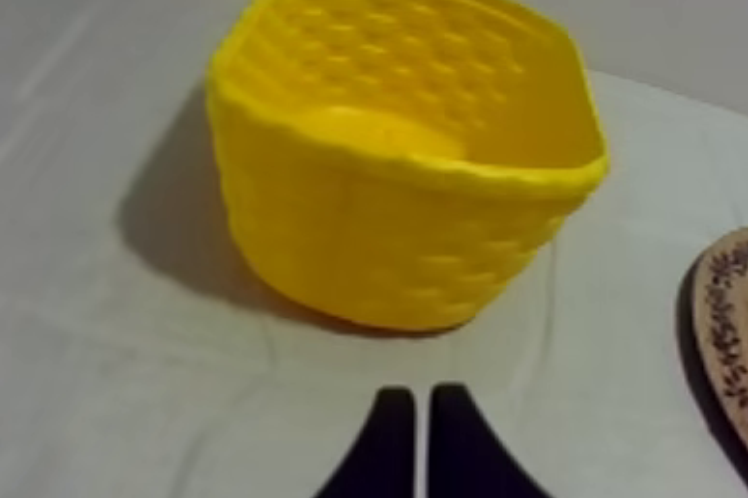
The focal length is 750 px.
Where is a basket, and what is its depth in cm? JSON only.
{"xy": [470, 138], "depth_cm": 51.7}
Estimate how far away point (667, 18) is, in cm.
66.3
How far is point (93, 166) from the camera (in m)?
0.426
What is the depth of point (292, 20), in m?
0.456
